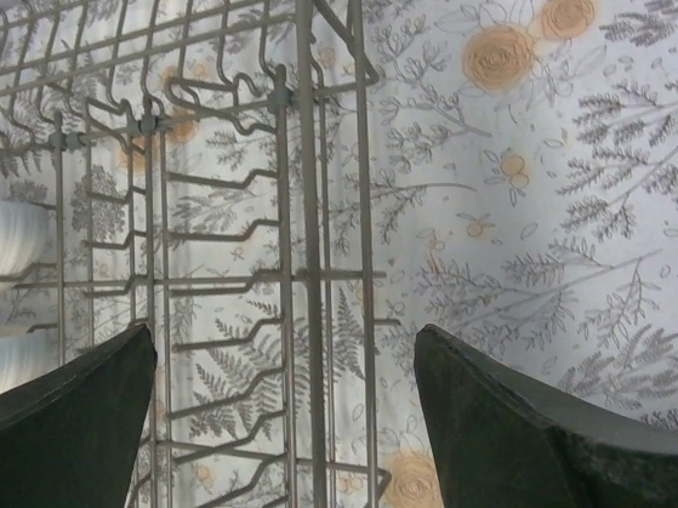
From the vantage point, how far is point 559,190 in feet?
1.019

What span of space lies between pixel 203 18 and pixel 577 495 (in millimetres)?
402

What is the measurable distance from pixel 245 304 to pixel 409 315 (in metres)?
0.114

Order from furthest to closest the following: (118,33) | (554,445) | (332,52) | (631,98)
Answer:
(118,33) → (332,52) → (631,98) → (554,445)

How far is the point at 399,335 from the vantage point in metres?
0.333

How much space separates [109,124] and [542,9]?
317mm

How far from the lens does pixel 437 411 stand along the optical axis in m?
0.128

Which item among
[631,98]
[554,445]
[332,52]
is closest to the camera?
[554,445]

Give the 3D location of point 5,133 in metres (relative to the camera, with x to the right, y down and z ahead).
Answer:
(-0.299, -0.108, 0.444)

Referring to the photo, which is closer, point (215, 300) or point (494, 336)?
point (494, 336)

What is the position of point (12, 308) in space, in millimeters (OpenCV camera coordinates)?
(-286, 48, 431)

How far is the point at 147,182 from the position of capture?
1.247 feet

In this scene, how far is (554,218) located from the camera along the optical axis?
1.019ft

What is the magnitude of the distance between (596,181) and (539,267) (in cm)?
5.5

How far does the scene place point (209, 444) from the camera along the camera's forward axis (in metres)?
0.369

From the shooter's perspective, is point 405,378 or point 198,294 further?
point 198,294

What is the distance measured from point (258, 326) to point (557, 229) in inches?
7.73

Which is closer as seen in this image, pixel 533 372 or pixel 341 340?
pixel 533 372

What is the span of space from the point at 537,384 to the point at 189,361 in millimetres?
316

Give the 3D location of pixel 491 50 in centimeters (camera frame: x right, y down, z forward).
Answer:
(8.9, -12.1, 32.5)

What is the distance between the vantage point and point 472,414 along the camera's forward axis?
10.4 centimetres

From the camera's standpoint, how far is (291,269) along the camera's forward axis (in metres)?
0.356

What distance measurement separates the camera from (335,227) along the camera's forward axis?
349mm
